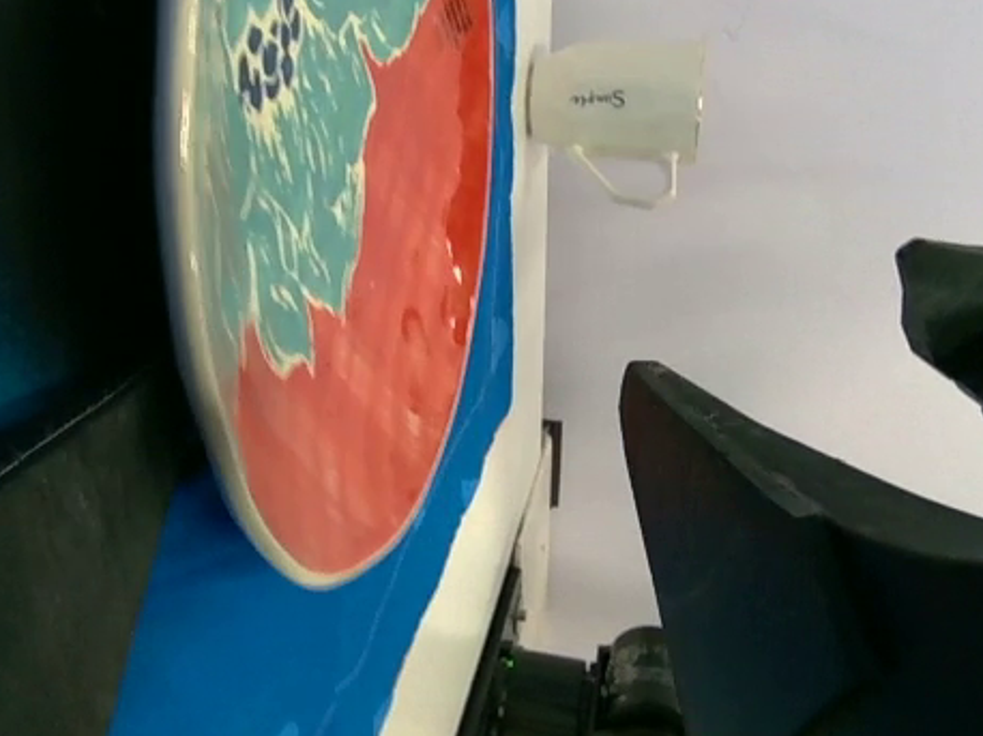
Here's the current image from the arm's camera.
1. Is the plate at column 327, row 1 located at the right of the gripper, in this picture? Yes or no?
No.
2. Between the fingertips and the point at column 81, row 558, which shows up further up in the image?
The fingertips.
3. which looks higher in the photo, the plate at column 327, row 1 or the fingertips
The plate at column 327, row 1.
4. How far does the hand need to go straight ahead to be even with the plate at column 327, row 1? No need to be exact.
Around 4 inches.
